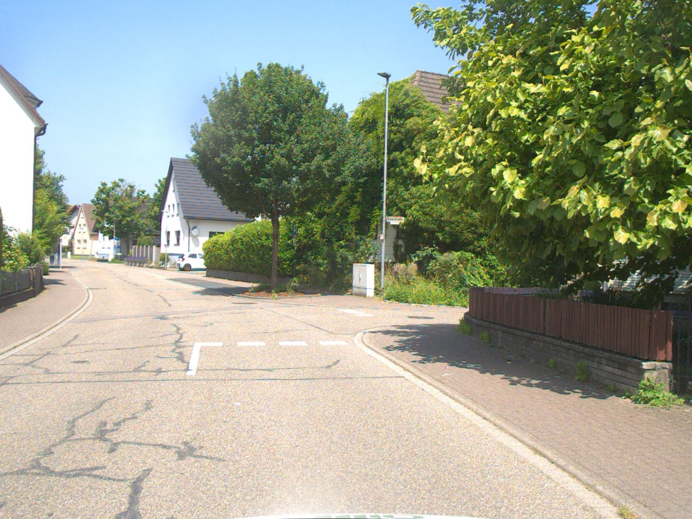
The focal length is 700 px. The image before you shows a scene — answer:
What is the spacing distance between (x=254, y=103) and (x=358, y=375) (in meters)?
16.1

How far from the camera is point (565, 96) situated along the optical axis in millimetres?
8579

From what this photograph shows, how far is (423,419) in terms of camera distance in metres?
6.74

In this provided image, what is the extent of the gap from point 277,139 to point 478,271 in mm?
8394

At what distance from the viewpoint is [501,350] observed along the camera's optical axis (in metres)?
11.3

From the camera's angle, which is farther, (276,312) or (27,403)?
(276,312)

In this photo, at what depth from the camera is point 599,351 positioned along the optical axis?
832 cm

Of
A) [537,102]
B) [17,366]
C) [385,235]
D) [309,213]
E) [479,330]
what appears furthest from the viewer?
[309,213]

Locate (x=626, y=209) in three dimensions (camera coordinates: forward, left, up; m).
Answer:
(7.01, -2.79, 0.47)

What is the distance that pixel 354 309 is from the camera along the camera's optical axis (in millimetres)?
21133

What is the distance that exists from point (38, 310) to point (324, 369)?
1180cm

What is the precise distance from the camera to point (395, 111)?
29.6 m

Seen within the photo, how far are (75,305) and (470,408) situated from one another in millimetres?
16696

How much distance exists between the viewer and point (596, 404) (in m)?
7.19

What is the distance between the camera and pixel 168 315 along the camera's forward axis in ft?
58.5

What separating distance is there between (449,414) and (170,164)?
2419 inches

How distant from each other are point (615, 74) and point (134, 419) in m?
6.55

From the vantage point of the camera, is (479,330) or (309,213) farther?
(309,213)

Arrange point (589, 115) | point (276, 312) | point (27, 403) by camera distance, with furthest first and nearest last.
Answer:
1. point (276, 312)
2. point (589, 115)
3. point (27, 403)

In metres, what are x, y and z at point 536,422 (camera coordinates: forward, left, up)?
(6.49, -1.76, -1.43)

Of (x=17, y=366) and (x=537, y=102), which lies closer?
(x=537, y=102)

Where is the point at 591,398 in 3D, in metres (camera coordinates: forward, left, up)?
(7.47, -2.61, -1.40)

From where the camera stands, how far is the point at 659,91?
288 inches
